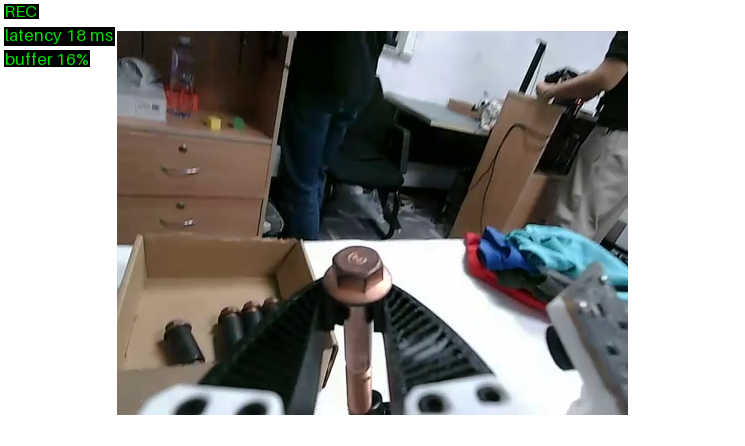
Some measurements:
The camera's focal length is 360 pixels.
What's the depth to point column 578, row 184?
It's about 5.6 feet away.
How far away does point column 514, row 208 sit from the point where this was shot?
It's 6.0 feet away.
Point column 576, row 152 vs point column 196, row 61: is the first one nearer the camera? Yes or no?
No.
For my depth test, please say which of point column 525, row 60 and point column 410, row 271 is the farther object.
Point column 525, row 60, by depth.
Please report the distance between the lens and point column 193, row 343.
About 1.0 feet from the camera.
